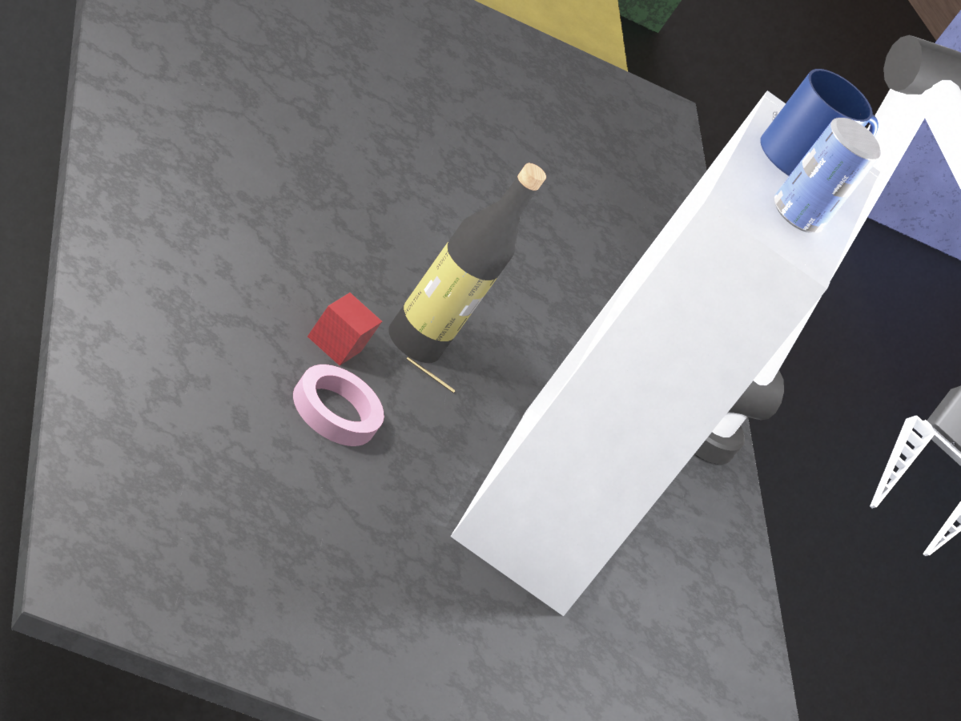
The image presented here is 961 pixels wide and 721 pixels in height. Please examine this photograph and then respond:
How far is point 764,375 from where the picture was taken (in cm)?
406.2

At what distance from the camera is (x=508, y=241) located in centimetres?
384.1

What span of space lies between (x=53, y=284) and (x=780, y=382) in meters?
0.996

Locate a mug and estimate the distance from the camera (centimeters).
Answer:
[813, 117], 351.9 centimeters

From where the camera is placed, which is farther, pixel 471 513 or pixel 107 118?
pixel 107 118

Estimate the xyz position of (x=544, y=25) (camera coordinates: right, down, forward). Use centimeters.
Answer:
(10.2, -53.8, 501.1)

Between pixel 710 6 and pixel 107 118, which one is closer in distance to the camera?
pixel 107 118

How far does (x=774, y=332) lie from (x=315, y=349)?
0.650 m

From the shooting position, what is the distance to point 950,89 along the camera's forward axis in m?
3.885

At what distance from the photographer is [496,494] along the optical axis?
3666 mm

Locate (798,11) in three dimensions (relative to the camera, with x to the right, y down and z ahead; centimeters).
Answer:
(70.1, -77.0, 689.5)

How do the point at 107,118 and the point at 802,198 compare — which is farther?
the point at 107,118

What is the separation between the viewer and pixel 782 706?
3819 millimetres

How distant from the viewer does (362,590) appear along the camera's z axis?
3552 millimetres

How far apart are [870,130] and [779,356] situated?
53.0cm

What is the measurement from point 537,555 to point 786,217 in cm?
52.1

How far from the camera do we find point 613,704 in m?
3.644

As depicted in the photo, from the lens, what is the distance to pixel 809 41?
6817 mm
